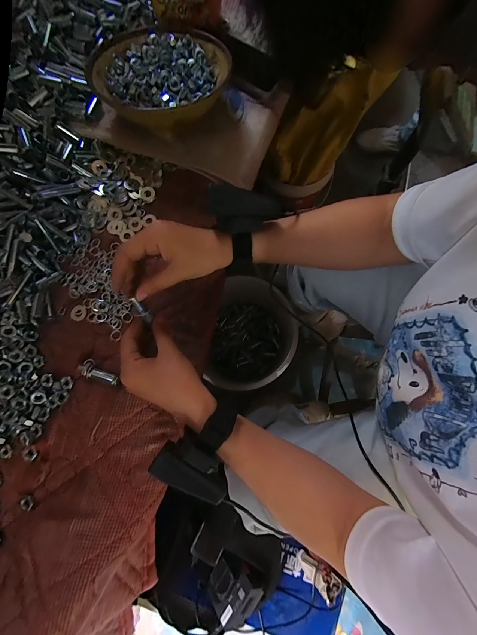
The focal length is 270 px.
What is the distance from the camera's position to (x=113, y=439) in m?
0.33

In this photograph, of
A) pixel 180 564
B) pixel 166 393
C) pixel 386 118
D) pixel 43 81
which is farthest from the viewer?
pixel 386 118

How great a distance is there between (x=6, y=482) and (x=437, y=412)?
1.541ft

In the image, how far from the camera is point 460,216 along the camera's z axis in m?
0.22

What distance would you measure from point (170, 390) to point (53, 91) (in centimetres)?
46.5

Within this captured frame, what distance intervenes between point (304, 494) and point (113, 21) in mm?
747

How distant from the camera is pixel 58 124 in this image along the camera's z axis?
15.47 inches

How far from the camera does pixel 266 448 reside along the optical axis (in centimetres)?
27.4

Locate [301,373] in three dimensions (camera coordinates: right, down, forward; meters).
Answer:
(0.194, 0.174, 0.830)

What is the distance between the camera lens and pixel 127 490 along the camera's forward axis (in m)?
0.32

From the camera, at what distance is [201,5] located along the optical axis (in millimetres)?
430

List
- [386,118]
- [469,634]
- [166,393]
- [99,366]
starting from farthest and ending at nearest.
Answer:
[386,118]
[99,366]
[166,393]
[469,634]

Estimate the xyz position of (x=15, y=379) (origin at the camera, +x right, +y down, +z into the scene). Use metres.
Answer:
(-0.277, 0.078, 0.335)

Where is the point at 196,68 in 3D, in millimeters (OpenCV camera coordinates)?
(-62, -366, 396)

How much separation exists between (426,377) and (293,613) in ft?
1.69

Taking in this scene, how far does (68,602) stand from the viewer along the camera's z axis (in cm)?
27.0

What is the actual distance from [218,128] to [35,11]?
12.89 inches

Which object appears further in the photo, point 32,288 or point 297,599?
point 297,599

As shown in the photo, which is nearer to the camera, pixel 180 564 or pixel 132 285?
pixel 132 285

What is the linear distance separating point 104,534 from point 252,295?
0.60 meters

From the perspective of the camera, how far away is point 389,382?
1.026 feet

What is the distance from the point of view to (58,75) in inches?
15.45

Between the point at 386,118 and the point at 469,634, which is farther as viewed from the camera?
the point at 386,118
